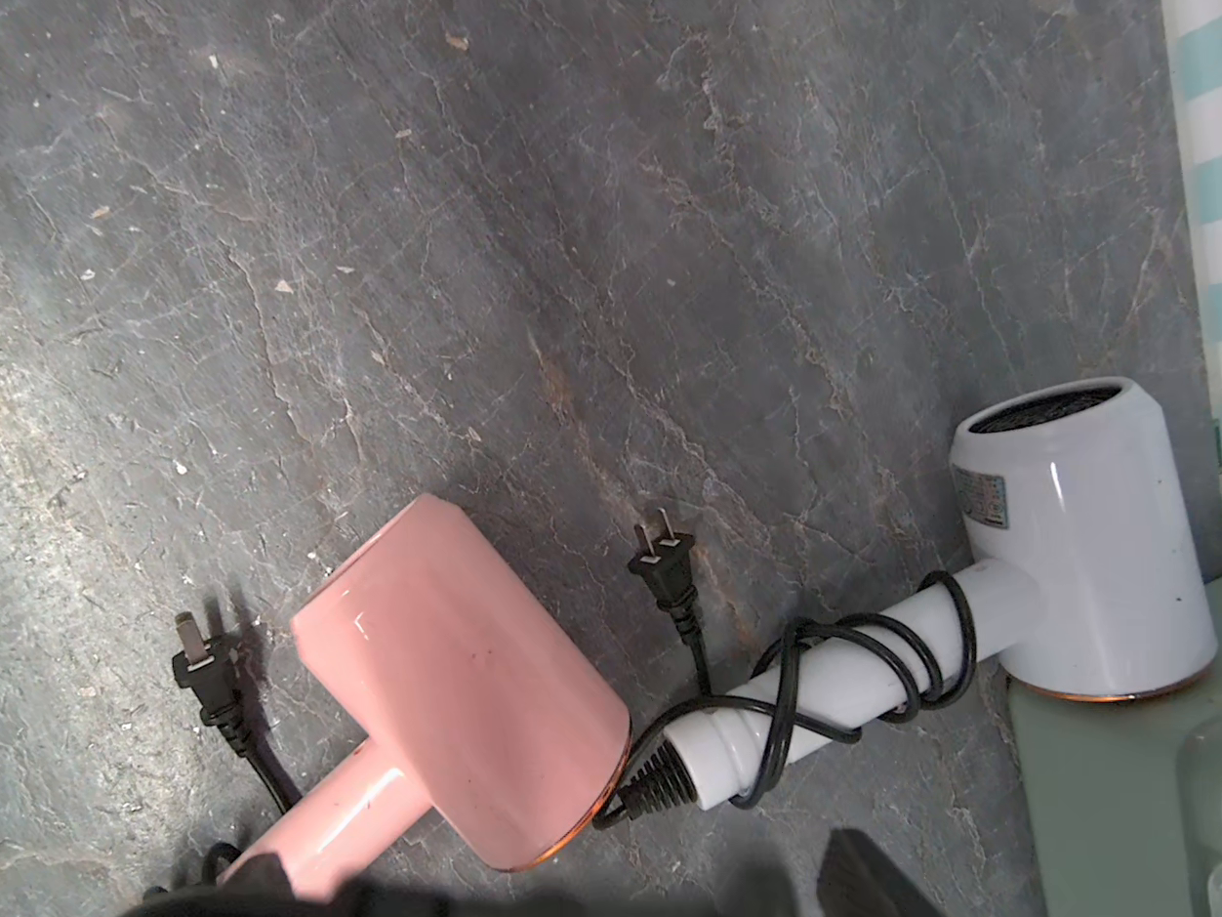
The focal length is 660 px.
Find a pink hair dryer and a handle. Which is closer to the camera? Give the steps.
Pink hair dryer: at (496, 722), depth ≈ 21.3 cm
Handle: at (366, 803), depth ≈ 23.4 cm
Compare the depths: 21.3 < 23.4
Closer: pink hair dryer
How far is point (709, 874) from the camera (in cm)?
31.5
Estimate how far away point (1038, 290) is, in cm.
31.3
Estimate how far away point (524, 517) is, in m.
0.279
